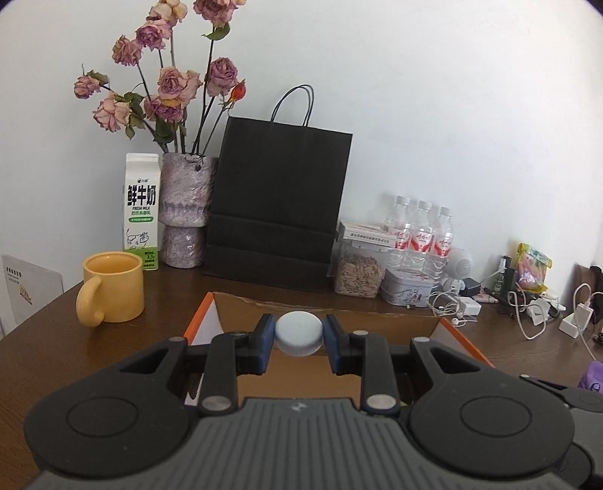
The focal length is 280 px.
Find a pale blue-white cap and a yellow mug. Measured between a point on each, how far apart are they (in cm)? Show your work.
Pale blue-white cap: pixel (299, 334), depth ≈ 13.1 cm
Yellow mug: pixel (113, 287), depth ≈ 30.6 cm
Gap across the image ≈ 24.1 cm
Depth gap = 30.6 − 13.1 = 17.5 cm
Total distance = √(gap across the image² + depth gap²) = √(24.1² + 17.5²) = 29.8 cm
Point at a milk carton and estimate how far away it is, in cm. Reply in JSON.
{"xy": [142, 211], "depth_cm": 47.0}
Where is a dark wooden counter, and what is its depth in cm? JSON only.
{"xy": [113, 339], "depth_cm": 28.8}
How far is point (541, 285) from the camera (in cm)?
66.9
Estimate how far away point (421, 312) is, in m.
0.539
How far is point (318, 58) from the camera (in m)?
0.542
